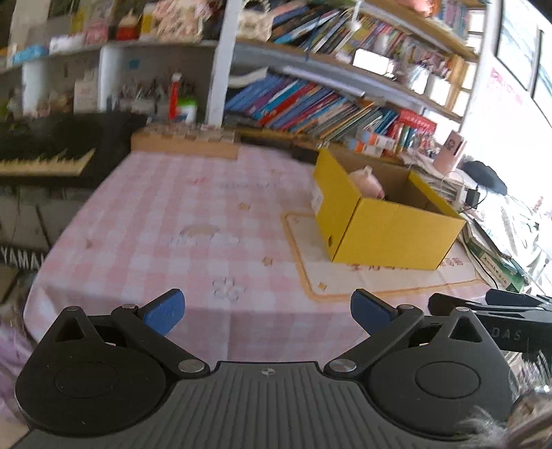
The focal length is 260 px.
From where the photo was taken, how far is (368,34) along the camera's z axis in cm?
64.6

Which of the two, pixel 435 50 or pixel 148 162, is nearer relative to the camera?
pixel 148 162

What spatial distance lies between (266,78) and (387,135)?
50.7 cm

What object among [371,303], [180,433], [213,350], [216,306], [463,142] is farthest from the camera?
[463,142]

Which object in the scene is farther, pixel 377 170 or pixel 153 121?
pixel 153 121

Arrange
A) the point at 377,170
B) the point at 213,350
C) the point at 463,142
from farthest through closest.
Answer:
the point at 463,142
the point at 377,170
the point at 213,350

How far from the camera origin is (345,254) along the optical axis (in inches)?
15.12

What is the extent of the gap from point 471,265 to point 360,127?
617mm

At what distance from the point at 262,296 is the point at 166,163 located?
420mm

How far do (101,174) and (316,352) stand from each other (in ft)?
1.78

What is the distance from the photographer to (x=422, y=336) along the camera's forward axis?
0.08 meters

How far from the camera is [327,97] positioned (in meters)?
0.79

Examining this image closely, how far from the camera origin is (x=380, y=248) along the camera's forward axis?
1.249ft

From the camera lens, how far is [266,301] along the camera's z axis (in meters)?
0.31

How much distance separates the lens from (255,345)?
33.4 centimetres

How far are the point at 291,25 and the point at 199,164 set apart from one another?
53.1 cm

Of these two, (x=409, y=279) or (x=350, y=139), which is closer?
(x=409, y=279)

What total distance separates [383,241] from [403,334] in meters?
0.33

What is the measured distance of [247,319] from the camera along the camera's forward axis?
299 mm

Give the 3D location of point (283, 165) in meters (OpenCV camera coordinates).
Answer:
(0.044, -0.174, 0.684)

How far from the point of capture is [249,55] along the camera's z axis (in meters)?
0.82

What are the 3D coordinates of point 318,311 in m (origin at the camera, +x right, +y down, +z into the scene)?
(0.066, 0.102, 0.310)

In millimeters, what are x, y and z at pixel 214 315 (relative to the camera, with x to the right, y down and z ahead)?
(-61, 101, 289)
